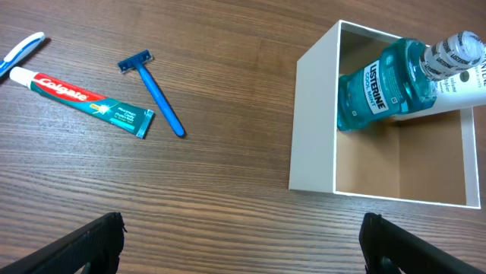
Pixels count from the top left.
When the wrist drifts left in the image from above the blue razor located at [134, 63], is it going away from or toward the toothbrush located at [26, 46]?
toward

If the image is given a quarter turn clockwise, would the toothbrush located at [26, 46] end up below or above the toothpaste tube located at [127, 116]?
above

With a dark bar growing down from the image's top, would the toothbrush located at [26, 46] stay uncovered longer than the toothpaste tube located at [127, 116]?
no

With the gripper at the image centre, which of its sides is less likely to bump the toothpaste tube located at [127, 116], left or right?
right

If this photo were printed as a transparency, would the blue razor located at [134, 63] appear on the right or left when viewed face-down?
right

